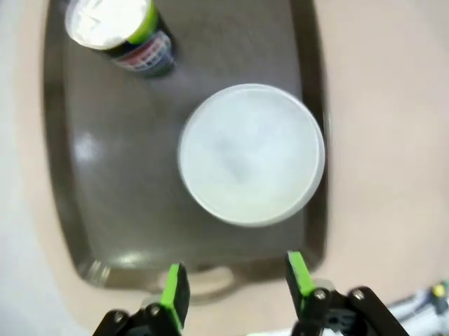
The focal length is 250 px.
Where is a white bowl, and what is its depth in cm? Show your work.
Position in the image: (252, 155)
Edges: (201, 206), (303, 104)
Span in pixels = sqrt((303 - 201)**2 + (206 - 104)**2) = 144 px
Real span ~ 11.7 cm
Distance = focal length * real span / span in pixels = 250 * 11.7 / 144 = 20.3 cm
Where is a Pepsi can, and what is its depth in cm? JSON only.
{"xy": [120, 31], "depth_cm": 12.2}
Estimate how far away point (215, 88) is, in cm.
23.3
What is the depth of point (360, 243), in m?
0.276
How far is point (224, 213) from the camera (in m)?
0.206
